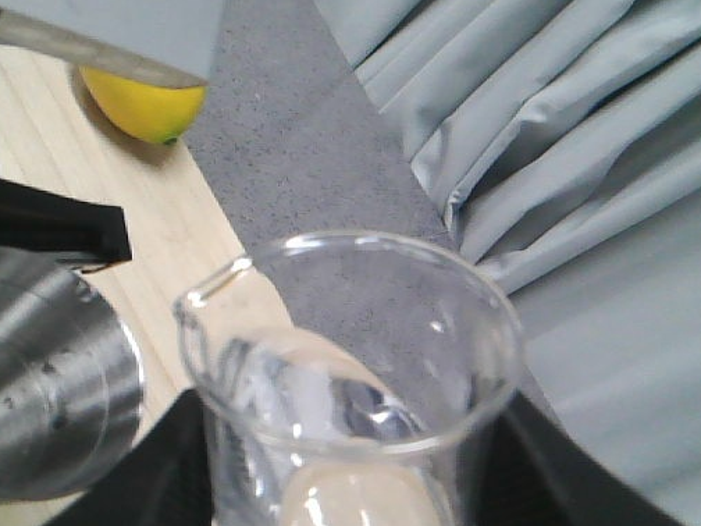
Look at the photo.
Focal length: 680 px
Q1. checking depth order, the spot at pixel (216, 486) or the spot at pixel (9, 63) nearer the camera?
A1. The spot at pixel (216, 486)

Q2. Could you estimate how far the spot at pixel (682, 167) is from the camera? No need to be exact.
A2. 574 mm

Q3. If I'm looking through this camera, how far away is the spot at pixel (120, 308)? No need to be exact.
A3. 332 mm

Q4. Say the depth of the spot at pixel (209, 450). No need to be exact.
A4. 103 mm

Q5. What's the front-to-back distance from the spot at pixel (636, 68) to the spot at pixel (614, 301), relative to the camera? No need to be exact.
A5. 85 mm

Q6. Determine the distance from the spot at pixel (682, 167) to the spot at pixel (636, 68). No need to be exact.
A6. 91 mm

